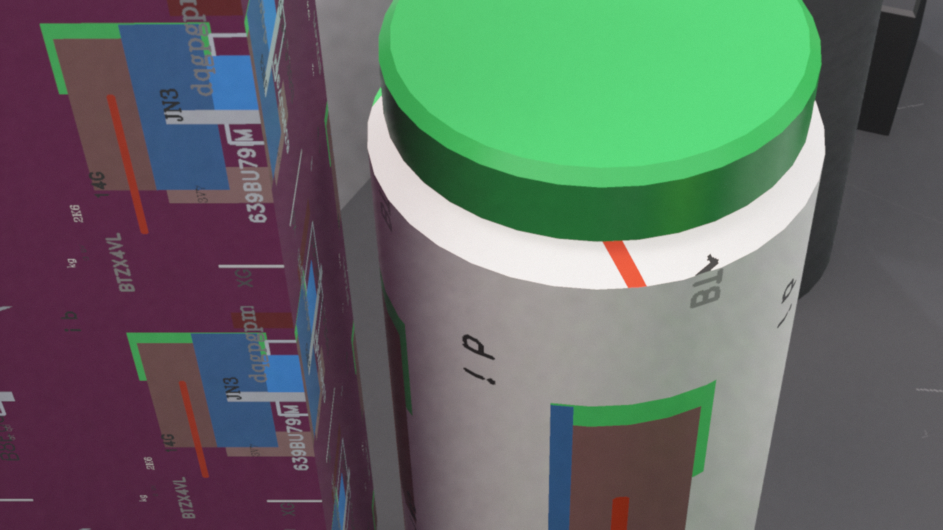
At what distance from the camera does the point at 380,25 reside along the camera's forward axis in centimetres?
41.4

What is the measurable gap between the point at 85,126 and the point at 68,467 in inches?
3.00

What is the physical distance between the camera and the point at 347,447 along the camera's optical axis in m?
0.294

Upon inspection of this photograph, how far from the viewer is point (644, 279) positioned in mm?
228

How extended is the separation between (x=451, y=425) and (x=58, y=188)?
8.9 centimetres

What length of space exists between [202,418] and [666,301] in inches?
2.99

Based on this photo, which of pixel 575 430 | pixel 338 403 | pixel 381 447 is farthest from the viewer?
pixel 381 447

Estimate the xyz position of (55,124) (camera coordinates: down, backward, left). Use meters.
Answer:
(-0.018, -0.198, 0.054)

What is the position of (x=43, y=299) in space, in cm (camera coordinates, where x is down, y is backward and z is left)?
(0.5, -22.3, 6.3)

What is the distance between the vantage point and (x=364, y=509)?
12.83 inches

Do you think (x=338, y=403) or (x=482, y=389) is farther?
(x=338, y=403)

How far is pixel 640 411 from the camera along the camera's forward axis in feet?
0.819

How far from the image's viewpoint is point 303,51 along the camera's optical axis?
23.7 centimetres

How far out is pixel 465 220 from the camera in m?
0.234

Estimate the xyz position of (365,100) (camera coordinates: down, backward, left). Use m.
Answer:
(-0.046, -0.421, 0.030)

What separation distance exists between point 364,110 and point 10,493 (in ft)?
0.627

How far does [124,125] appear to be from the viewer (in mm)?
198

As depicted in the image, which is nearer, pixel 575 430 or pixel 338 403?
pixel 575 430

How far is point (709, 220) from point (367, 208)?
215 mm

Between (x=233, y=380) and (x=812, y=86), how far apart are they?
100 mm

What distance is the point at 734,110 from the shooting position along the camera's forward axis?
225 millimetres

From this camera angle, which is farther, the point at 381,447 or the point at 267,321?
the point at 381,447

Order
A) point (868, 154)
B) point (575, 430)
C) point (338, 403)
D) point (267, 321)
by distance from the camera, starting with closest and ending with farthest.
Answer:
1. point (267, 321)
2. point (575, 430)
3. point (338, 403)
4. point (868, 154)
